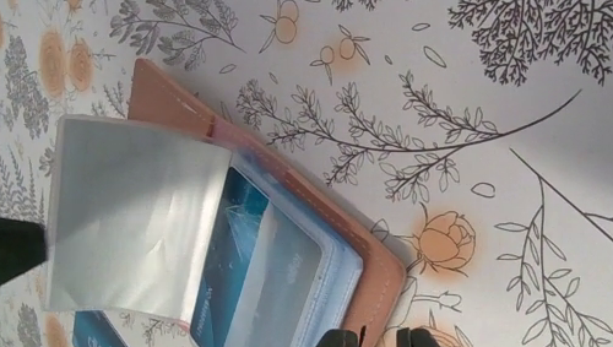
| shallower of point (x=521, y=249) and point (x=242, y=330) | point (x=521, y=249) |
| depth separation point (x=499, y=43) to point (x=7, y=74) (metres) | 0.28 |
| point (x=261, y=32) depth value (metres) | 0.19 |
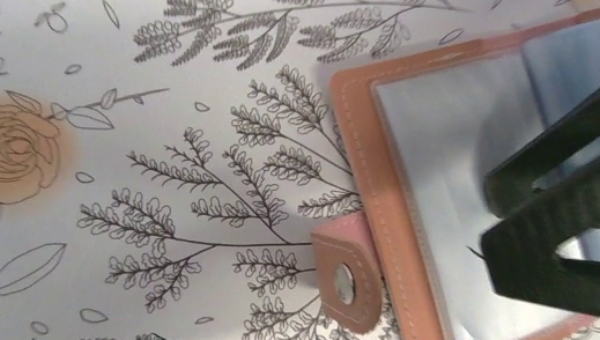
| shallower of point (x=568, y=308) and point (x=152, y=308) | point (x=568, y=308) |
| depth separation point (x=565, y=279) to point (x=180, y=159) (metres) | 0.04 |
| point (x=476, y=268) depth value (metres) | 0.16 |
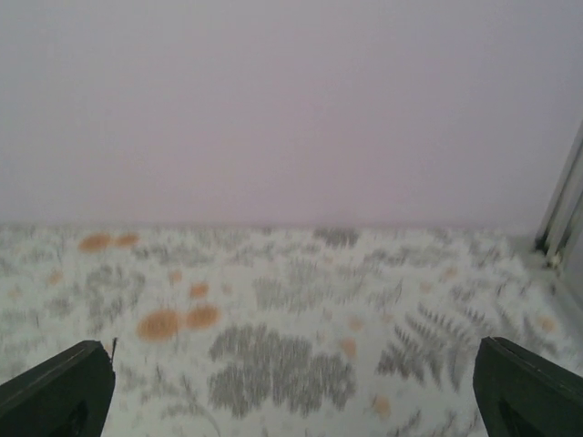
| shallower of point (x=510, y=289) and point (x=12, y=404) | point (x=12, y=404) |
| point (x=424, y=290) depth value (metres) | 0.40 |
